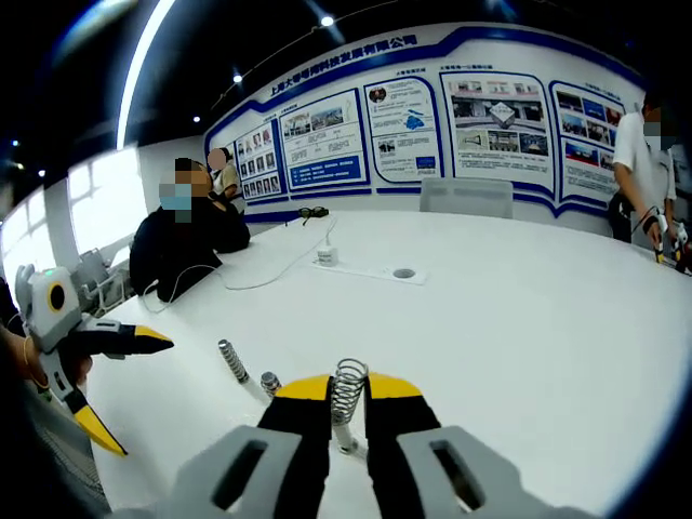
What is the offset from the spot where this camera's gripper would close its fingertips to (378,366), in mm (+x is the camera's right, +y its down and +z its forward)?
(28, 45, 103)

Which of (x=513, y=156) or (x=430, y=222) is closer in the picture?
(x=430, y=222)

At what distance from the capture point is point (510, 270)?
1.216ft

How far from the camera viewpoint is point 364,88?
1.757m

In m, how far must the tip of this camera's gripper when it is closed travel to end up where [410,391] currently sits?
0.048

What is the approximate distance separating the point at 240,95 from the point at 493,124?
3582mm

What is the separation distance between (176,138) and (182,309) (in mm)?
4940

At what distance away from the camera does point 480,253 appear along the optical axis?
1.530 feet

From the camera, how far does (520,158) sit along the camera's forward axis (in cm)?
133.9

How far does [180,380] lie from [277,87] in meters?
3.341

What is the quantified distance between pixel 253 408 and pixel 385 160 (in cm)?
225.2

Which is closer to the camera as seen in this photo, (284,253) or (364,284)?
(364,284)

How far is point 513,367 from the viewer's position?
0.182m

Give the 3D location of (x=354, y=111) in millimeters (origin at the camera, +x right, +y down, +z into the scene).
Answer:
(45, -1599, 1944)

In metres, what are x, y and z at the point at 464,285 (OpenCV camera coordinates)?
(0.194, 0.031, 0.351)

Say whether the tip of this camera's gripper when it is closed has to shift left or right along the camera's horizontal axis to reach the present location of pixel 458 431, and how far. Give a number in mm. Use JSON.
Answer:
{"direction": "right", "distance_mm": 29}

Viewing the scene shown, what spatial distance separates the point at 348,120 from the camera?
2022 millimetres

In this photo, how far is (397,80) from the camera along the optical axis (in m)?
1.568

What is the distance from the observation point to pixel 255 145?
9.302 feet

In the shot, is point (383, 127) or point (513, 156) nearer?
point (513, 156)

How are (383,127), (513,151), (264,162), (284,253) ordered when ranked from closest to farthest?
(284,253), (513,151), (383,127), (264,162)

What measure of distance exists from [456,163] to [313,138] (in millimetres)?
1625

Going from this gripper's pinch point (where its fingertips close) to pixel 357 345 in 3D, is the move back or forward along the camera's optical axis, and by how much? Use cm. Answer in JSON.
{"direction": "forward", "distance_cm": 13.9}

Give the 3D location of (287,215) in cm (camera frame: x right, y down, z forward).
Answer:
(-89.4, -73.9, 310.5)

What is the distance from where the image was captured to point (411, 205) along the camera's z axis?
2127mm

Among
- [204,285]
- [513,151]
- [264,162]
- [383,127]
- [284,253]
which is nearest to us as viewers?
[204,285]

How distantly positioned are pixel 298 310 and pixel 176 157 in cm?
500.9
